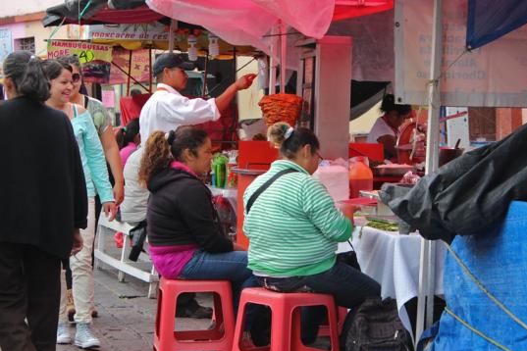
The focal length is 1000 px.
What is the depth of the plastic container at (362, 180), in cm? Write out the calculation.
Endpoints: (355, 157), (358, 196)
Actual span ≈ 27.5 cm
Span in the image = sqrt((358 - 355)^2 + (196 - 157)^2) = 39 px
Distance = focal length * actual span / span in the image = 1000 * 27.5 / 39 = 705.1 cm
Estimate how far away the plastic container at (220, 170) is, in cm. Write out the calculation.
Endpoints: (220, 152), (218, 187)
Actual span ≈ 30.6 cm
Span in the image = sqrt((220 - 218)^2 + (187 - 152)^2) = 35 px
Distance = focal length * actual span / span in the image = 1000 * 30.6 / 35 = 874.3 cm
